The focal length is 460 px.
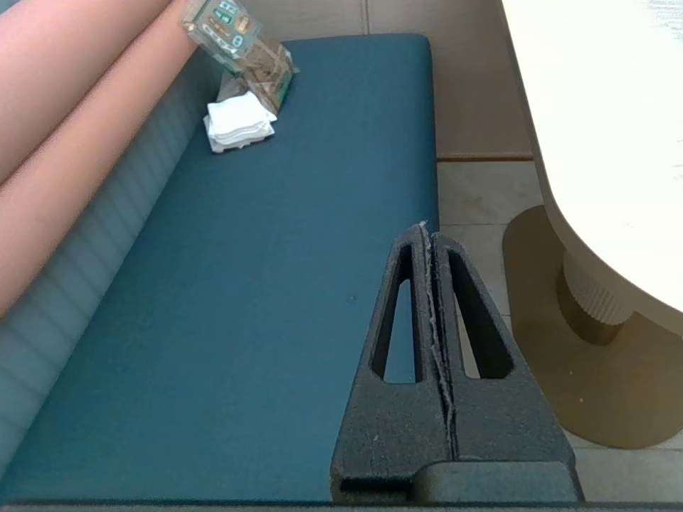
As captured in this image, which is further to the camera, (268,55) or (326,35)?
(326,35)

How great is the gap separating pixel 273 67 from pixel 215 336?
0.675 meters

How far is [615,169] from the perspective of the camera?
0.361 metres

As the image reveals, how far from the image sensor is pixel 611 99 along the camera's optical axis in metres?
0.430

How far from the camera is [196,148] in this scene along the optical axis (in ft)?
3.314

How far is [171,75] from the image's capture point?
0.885 m

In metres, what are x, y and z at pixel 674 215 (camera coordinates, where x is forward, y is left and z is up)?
(0.322, -0.248, 0.031)

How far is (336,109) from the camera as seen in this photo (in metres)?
1.055

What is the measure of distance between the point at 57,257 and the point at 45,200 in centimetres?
10.6

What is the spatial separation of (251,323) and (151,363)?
0.144 metres

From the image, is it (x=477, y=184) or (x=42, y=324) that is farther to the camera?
(x=477, y=184)

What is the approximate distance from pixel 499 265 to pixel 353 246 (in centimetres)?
69.1

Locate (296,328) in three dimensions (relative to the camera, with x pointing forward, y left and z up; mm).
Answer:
(663, 62, -104)

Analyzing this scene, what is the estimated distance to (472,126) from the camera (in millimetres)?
1558

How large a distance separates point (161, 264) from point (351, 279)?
12.65 inches

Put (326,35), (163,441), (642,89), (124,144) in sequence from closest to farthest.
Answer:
(642,89)
(163,441)
(124,144)
(326,35)

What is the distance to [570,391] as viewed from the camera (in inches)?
39.22

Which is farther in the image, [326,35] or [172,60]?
[326,35]

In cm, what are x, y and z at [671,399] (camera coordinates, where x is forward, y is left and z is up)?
(95.0, -73.2, -31.8)

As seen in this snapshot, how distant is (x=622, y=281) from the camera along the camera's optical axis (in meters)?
0.291

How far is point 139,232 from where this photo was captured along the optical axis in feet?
2.793

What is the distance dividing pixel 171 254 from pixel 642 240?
2.288ft

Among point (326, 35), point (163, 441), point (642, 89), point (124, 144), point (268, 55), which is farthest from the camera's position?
point (326, 35)
